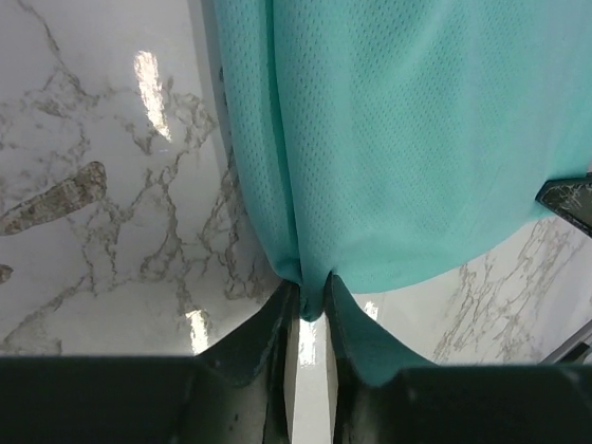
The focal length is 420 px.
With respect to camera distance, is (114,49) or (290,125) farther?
(290,125)

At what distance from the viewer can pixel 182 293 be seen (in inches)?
4.96

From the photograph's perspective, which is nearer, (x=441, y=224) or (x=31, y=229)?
(x=31, y=229)

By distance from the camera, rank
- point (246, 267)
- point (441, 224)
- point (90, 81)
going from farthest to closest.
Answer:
1. point (441, 224)
2. point (246, 267)
3. point (90, 81)

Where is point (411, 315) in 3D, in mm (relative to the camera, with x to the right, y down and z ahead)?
(61, 49, 213)

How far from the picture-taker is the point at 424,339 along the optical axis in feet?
0.769

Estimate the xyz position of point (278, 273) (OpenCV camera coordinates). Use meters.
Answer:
(-0.006, 0.017, 0.139)

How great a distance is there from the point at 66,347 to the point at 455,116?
0.478 feet

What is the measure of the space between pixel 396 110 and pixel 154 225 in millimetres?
83

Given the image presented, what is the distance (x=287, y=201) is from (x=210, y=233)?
25 millimetres

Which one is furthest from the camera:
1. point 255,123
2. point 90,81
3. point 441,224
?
point 441,224

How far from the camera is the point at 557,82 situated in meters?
0.184

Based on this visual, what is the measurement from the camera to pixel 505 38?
15.1 cm

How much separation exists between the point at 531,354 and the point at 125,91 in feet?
1.394

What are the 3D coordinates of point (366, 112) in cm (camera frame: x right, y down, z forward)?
(2.2, -3.4, 12.7)

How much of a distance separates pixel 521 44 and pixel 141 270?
15.9 cm

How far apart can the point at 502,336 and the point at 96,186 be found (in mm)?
314

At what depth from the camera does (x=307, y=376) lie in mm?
183

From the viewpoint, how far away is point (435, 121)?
0.480 ft

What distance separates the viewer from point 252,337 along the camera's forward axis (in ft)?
0.296

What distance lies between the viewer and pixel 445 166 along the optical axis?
0.525 ft

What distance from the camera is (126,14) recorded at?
0.088 m

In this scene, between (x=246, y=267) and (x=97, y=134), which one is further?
(x=246, y=267)
